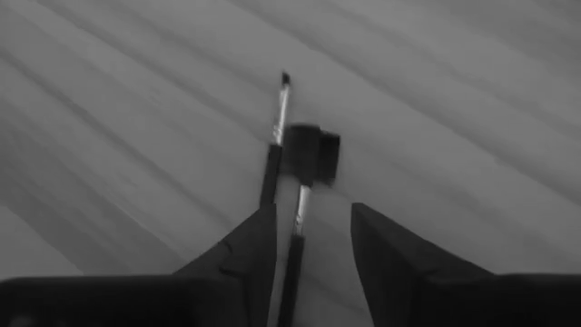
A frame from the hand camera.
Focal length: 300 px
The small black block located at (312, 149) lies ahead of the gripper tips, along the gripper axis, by 3.0 centimetres.
